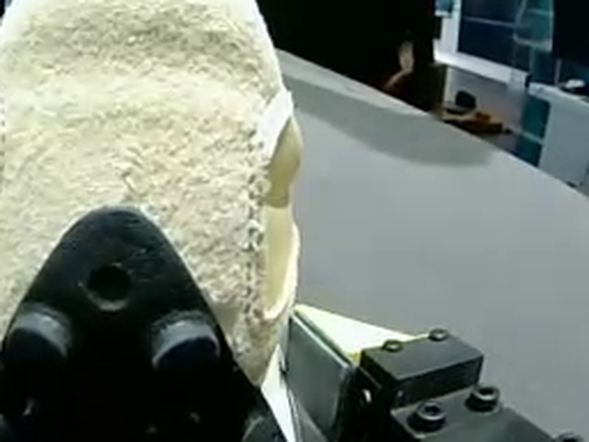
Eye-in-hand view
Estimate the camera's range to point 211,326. Approximately 0.064 metres.
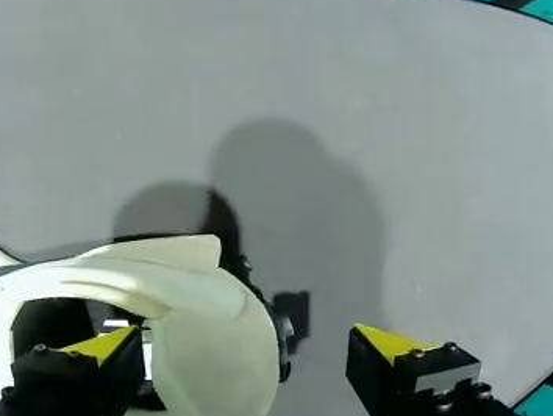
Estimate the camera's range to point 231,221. Approximately 0.182 metres.
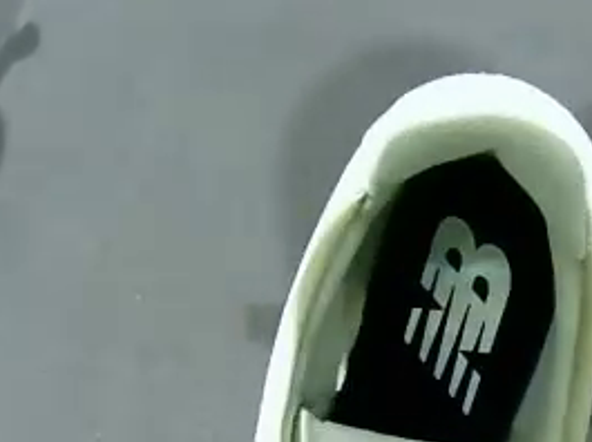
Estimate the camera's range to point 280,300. Approximately 0.201 metres.
